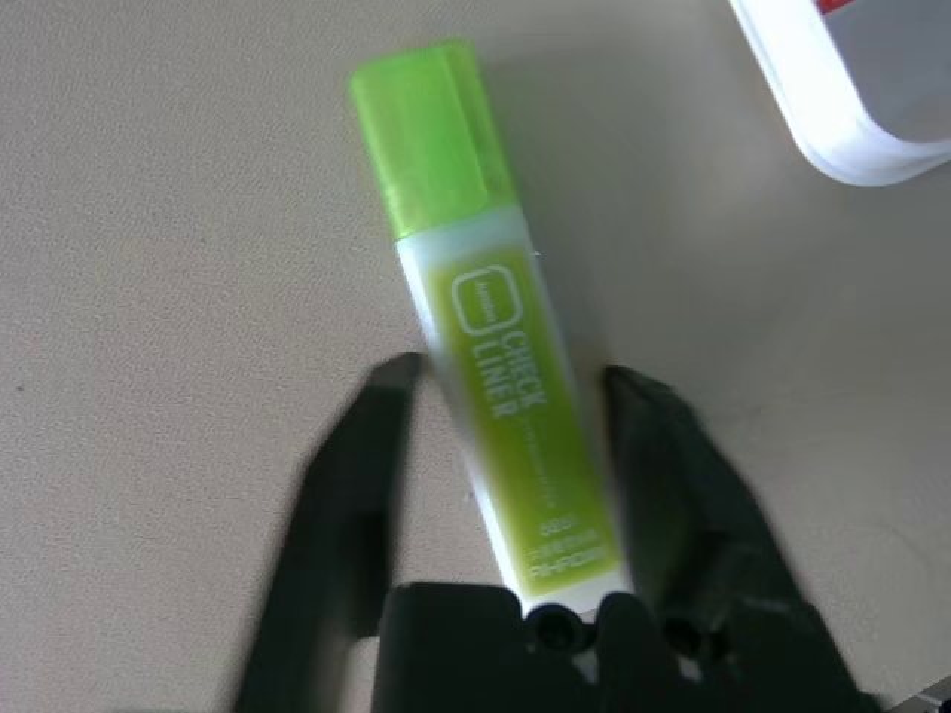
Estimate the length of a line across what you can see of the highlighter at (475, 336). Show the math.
Real span ≈ 2.3 cm
Endpoints: (430, 351), (552, 313)
Span in the image = √((552 − 430)² + (351 − 313)²) = 128 px
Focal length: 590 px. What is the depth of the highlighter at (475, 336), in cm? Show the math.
Depth = focal length × real span ÷ span in the image = 590 × 2.3 ÷ 128 = 10.6 cm
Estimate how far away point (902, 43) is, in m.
0.118
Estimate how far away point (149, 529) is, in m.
0.117
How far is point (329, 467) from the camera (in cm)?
8.3
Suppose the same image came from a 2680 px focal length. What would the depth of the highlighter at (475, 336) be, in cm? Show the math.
Depth = focal length × real span ÷ span in the image = 2680 × 2.3 ÷ 128 = 48.2 cm
